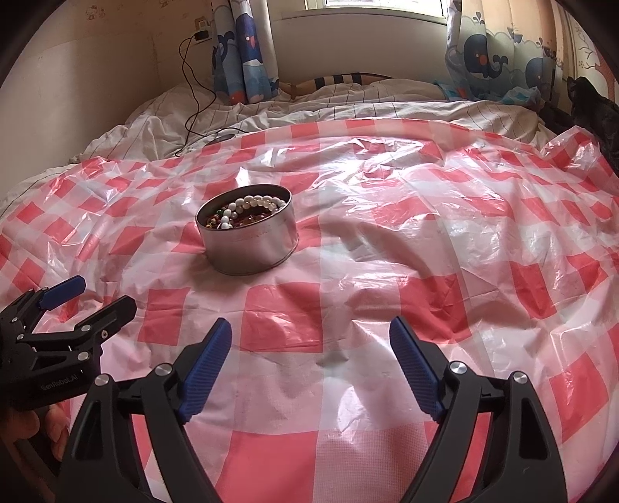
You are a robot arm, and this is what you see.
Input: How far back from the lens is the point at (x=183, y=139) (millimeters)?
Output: 624
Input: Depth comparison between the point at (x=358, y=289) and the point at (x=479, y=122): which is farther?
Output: point at (x=479, y=122)
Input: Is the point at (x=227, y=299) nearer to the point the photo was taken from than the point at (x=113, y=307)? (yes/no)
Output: no
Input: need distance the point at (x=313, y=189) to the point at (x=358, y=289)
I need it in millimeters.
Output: 177
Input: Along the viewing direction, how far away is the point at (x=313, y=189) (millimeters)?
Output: 299
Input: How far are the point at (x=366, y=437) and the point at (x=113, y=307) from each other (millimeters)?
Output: 170
